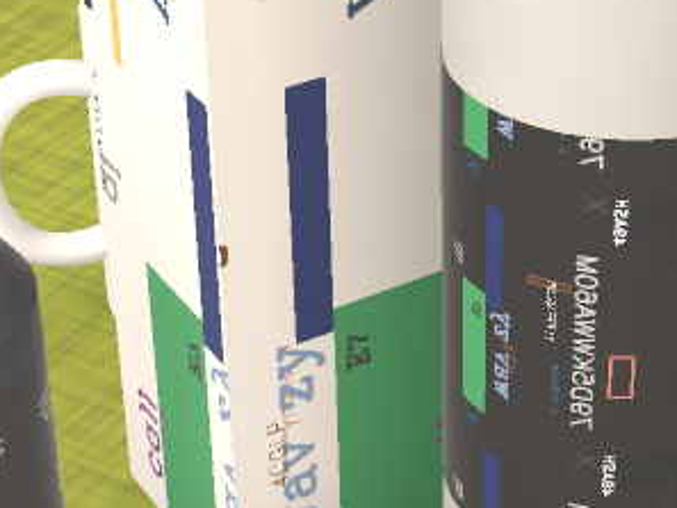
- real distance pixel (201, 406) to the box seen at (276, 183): 0.068 m
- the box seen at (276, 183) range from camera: 0.456 m
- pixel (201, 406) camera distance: 0.497 m
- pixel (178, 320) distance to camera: 0.493 m
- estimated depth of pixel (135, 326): 0.522 m
